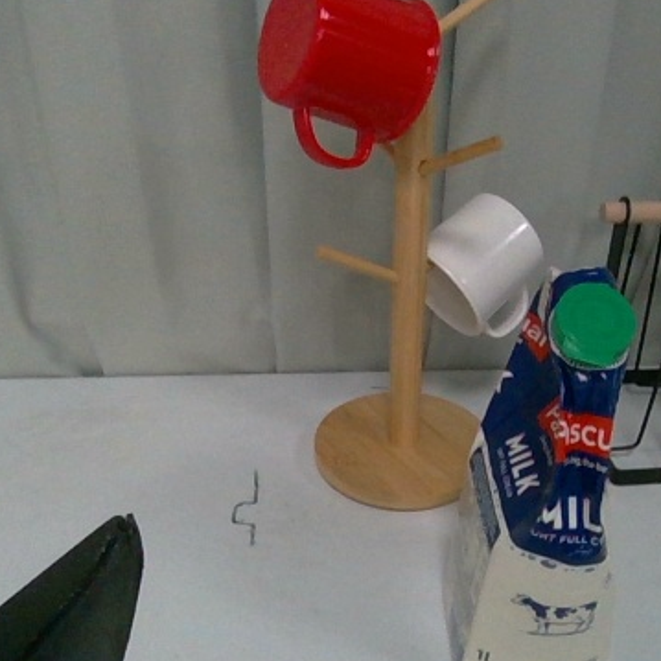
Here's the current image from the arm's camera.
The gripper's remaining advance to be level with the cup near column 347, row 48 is 283 millimeters.
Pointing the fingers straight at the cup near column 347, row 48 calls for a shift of 15 millimeters to the left and 29 millimeters up.
